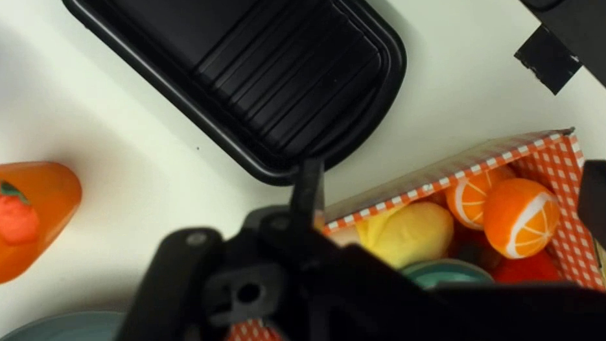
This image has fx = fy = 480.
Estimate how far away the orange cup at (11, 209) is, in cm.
32.0
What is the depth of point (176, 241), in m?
0.107
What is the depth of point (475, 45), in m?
0.390
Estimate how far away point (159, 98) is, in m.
0.381
